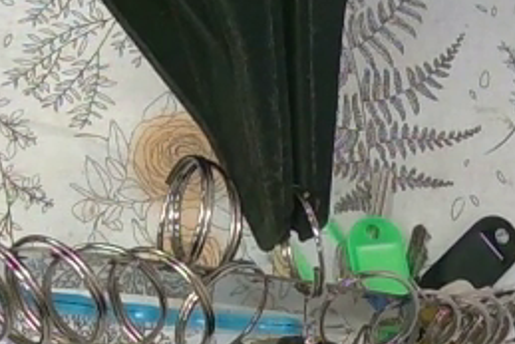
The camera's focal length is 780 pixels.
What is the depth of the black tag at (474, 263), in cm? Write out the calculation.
True size: about 2.1 cm
Endpoints: (454, 243), (493, 282)
Size in the image = sqrt((493 - 454)^2 + (282 - 243)^2) = 55 px
Distance = focal length * true size / size in the image = 780 * 2.1 / 55 = 29.8 cm
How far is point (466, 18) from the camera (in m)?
0.329
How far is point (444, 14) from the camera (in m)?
0.328
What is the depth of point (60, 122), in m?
0.293
